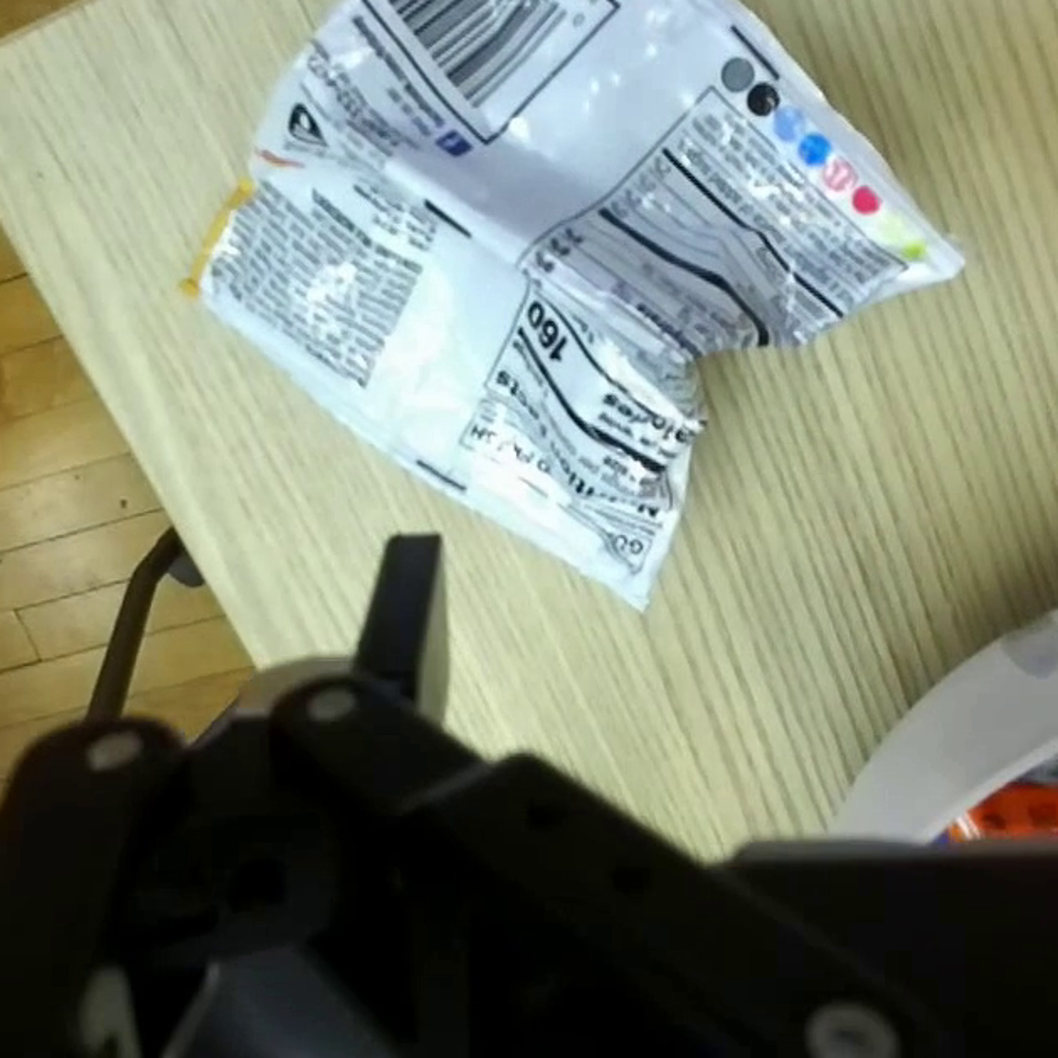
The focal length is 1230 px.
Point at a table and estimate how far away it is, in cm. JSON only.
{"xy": [991, 402], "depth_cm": 27.2}
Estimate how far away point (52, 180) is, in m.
0.270
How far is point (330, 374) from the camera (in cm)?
25.8
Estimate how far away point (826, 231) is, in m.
0.224
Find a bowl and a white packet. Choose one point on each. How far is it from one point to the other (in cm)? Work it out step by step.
Bowl: at (998, 703), depth ≈ 22.5 cm
White packet: at (535, 207), depth ≈ 21.7 cm
Difference in the image plane ≈ 12.3 cm
Depth difference = 22.5 − 21.7 = 0.8 cm
Total distance = √(difference in the image plane² + depth difference²) = √(12.3² + 0.8²) = 12.3 cm
